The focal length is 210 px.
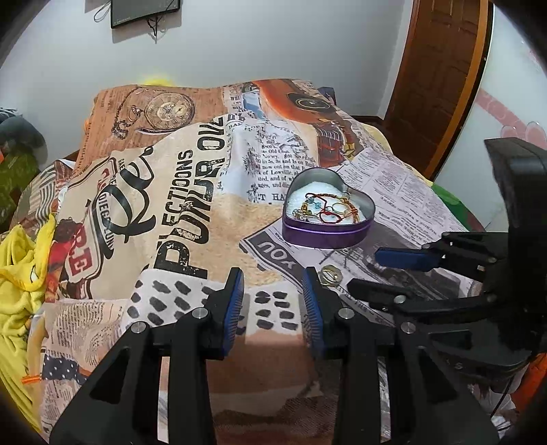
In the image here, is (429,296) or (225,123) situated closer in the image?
(429,296)

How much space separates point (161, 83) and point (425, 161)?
2120 mm

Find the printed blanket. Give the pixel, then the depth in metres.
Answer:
(191, 212), 0.183 metres

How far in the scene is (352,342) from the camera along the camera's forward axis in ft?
0.20

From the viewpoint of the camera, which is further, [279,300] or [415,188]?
[415,188]

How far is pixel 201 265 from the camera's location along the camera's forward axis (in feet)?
0.50

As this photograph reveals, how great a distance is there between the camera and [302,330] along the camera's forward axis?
12.5cm

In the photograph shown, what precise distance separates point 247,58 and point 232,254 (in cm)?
137.1

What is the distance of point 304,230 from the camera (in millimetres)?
198

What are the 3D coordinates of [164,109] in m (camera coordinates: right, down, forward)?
(-0.268, -0.269, 0.409)

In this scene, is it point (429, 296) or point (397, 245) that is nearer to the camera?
point (429, 296)

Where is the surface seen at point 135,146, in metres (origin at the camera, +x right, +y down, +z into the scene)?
(-0.279, -0.149, 0.338)

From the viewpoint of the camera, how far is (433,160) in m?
0.94

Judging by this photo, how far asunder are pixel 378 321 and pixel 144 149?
45.1 cm

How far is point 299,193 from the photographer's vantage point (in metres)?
0.24

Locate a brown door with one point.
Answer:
[441, 75]

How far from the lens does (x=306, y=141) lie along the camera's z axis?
0.32 metres

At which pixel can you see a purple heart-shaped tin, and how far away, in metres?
(327, 236), 0.198 metres

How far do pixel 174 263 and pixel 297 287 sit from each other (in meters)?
0.10

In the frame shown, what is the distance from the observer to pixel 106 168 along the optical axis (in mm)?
302
